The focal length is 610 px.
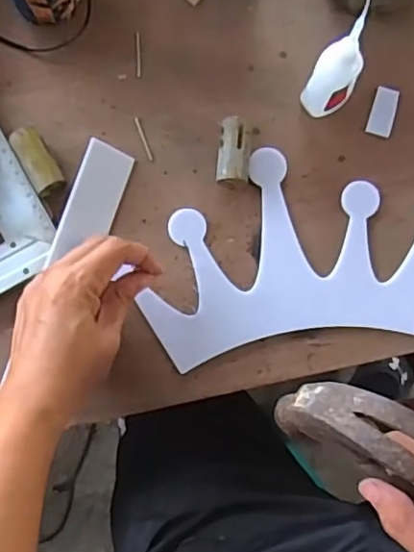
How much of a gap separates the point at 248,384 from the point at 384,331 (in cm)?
11.9

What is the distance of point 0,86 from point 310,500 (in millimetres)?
431

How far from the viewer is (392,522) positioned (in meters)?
0.34

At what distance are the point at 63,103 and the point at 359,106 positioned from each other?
242mm

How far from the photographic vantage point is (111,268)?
42.5 cm

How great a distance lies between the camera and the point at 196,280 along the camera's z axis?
49.7 centimetres

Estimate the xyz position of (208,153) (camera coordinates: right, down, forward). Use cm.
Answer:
(0.1, -9.8, 51.4)

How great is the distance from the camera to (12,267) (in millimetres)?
483

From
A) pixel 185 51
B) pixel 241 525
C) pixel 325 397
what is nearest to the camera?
pixel 325 397

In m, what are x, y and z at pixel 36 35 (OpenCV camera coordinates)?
(-0.142, -0.196, 0.527)

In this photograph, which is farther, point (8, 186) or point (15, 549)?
point (8, 186)

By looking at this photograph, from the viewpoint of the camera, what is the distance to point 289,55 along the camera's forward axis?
528 millimetres

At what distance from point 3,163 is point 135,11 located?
16.8 centimetres

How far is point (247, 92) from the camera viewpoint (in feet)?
1.72

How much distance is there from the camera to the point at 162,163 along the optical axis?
51.3 centimetres

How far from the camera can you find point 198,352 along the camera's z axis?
488mm

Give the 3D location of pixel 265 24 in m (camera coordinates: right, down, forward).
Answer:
(0.048, -0.205, 0.531)

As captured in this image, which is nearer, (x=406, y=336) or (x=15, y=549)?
(x=15, y=549)

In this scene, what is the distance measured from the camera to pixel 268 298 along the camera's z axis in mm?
496

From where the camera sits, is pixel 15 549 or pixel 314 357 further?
pixel 314 357

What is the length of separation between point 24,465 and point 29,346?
0.262 ft

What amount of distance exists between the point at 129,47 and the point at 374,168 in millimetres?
225

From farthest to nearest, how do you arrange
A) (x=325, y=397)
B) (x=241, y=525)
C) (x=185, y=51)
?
1. (x=185, y=51)
2. (x=241, y=525)
3. (x=325, y=397)
